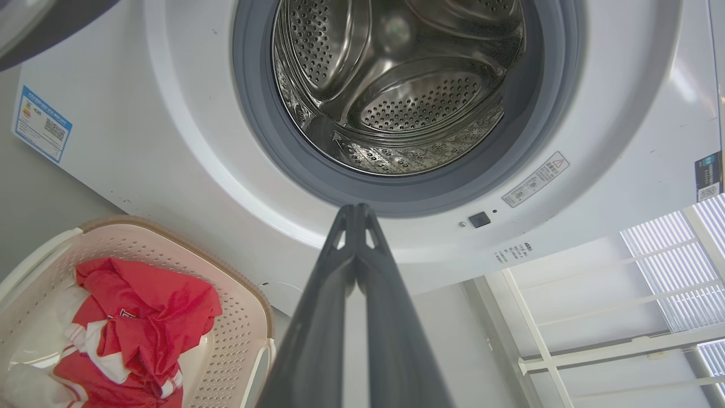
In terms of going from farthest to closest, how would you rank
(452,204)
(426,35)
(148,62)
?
(426,35), (452,204), (148,62)

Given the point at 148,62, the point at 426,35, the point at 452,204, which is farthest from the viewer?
the point at 426,35

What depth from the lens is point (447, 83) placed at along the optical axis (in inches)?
25.68

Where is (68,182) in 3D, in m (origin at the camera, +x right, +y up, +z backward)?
(-0.470, 0.024, -0.429)

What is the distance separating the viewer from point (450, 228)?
0.40 m

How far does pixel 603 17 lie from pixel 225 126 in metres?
0.40

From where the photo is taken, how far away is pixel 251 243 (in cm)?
45.3

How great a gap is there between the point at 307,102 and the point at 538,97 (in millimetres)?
541

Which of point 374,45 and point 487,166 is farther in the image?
point 374,45

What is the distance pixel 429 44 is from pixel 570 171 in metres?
0.42

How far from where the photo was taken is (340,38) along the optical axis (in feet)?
2.02

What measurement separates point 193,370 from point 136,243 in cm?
23.4

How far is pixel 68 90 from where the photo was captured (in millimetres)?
318

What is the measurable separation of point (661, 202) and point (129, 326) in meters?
0.65

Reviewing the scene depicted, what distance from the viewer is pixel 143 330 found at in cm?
34.0

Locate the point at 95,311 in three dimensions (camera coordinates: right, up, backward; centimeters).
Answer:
(-34.1, -14.7, -34.4)

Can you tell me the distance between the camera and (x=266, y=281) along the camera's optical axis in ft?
1.73

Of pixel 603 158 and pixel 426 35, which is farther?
pixel 426 35

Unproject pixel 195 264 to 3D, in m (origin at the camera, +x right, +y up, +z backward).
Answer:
(-0.249, -0.102, -0.417)

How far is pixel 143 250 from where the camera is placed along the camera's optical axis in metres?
0.40

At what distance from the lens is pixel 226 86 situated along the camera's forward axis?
1.025ft

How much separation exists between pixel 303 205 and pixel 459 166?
22.7cm

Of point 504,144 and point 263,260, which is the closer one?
point 504,144
